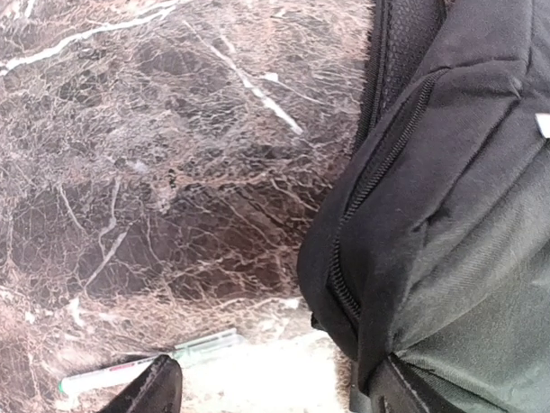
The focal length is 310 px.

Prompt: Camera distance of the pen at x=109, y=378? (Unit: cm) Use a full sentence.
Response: Looking through the camera, the pen at x=109, y=378 is about 15.2cm away.

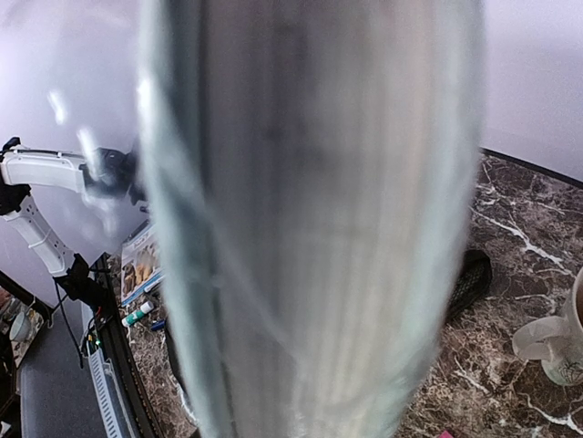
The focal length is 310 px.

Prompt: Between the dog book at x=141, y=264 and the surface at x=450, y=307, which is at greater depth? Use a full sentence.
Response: Depth comparison of the dog book at x=141, y=264 and the surface at x=450, y=307: the farther is the dog book at x=141, y=264.

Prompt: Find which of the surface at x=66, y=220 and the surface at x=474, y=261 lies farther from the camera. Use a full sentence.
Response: Of the surface at x=66, y=220 and the surface at x=474, y=261, the one farther from the camera is the surface at x=66, y=220.

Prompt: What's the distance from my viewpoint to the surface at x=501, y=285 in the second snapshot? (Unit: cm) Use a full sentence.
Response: The depth of the surface at x=501, y=285 in the second snapshot is 32.3cm.

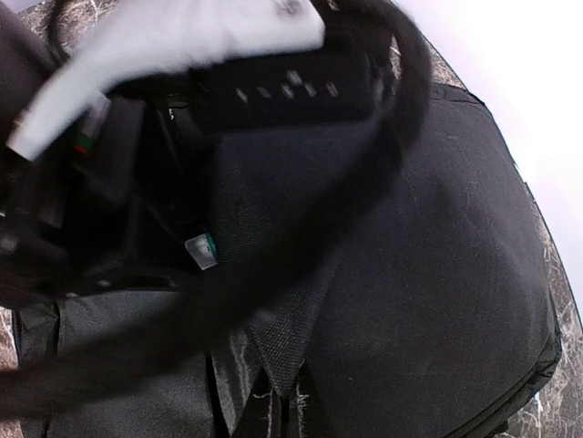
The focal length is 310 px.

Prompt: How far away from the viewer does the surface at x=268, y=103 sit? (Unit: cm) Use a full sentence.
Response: The surface at x=268, y=103 lies at roughly 6.1cm from the camera.

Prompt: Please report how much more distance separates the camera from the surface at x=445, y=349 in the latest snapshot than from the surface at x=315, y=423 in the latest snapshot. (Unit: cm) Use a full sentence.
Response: The depth gap between the surface at x=315, y=423 in the latest snapshot and the farther surface at x=445, y=349 in the latest snapshot is 8.8cm.

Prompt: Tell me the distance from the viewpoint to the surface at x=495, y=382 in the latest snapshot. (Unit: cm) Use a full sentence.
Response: The surface at x=495, y=382 in the latest snapshot is at a depth of 15.5cm.

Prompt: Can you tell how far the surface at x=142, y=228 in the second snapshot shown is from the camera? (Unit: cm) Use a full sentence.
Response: The distance between the lens and the surface at x=142, y=228 in the second snapshot shown is 82.7cm.

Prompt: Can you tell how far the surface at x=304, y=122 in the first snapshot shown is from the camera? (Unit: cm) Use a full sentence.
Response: From where the picture was taken, the surface at x=304, y=122 in the first snapshot shown is about 18.5cm away.

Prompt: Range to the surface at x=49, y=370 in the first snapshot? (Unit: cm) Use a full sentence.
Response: Looking through the camera, the surface at x=49, y=370 in the first snapshot is about 15.4cm away.

